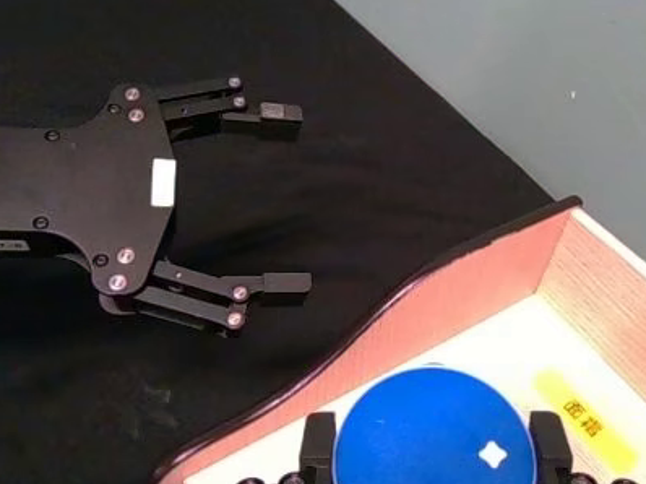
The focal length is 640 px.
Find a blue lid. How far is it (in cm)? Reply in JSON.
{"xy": [427, 463], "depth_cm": 14.8}
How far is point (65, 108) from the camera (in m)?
0.49
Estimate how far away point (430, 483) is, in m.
0.15
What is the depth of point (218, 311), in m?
0.23
